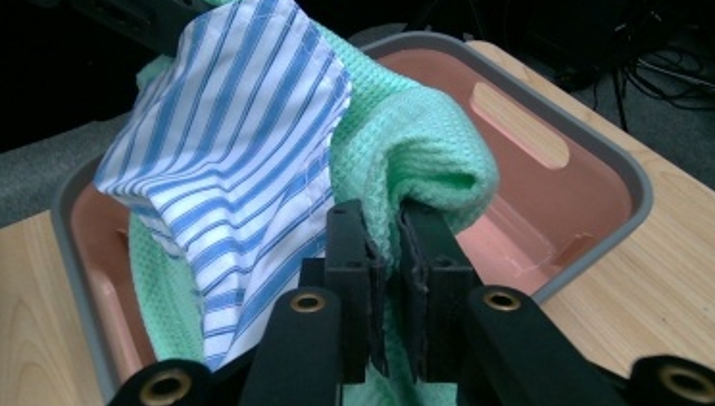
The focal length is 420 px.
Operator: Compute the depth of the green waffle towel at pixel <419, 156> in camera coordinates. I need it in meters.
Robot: 0.096 m.
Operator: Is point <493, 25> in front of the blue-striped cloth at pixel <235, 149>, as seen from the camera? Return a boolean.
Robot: false
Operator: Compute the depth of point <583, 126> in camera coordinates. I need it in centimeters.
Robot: That's 24.3 cm.
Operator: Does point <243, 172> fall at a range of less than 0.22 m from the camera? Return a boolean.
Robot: true
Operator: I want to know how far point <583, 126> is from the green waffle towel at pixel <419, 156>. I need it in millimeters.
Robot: approx 190 mm
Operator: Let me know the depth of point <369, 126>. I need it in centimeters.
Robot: Close to 10.5 cm.
